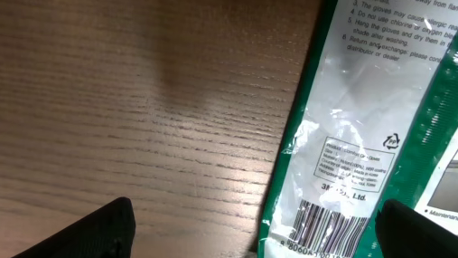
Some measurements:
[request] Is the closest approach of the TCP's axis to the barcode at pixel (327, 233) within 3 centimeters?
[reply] no
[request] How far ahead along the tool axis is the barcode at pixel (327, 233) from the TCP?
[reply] 4.2 centimeters along the approach axis.
